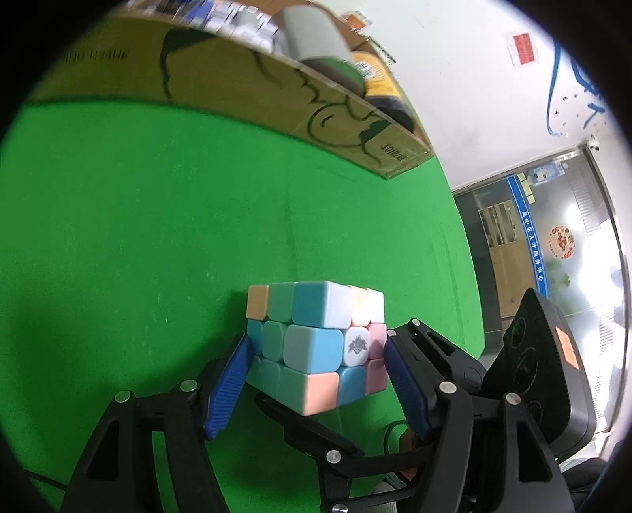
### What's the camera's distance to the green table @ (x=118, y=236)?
10.1 centimeters

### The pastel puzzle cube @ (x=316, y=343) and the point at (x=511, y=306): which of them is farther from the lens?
the point at (x=511, y=306)

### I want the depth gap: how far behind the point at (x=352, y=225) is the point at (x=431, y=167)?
29.5 centimeters

